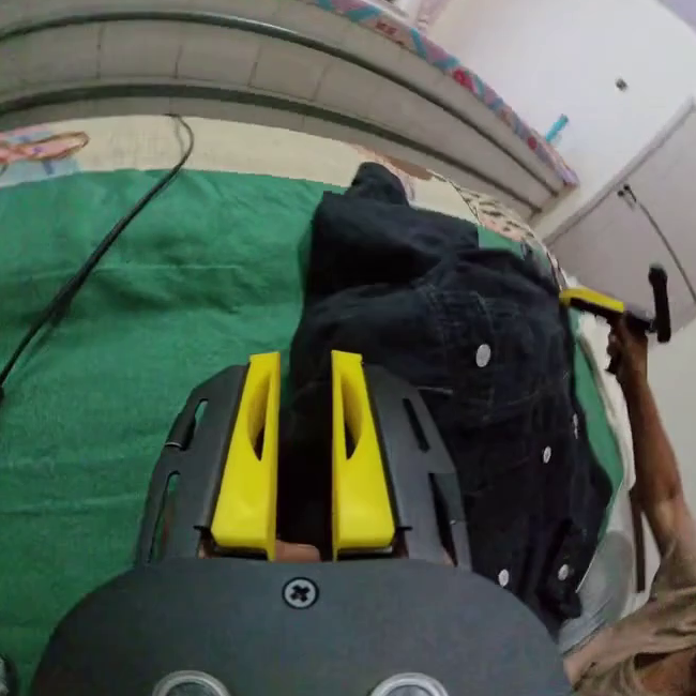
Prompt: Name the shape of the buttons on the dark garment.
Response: Round

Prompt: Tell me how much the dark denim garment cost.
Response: I can't tell its price from a photo.

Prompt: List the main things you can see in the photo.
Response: Dark jacket, green cloth, cable, grippers, person's arm

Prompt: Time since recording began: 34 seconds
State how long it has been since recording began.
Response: 34 seconds

Prompt: Depth-wise, point (240, 107) or the green blanket at (114, 311): which comes first?
Response: The green blanket at (114, 311) is closer.

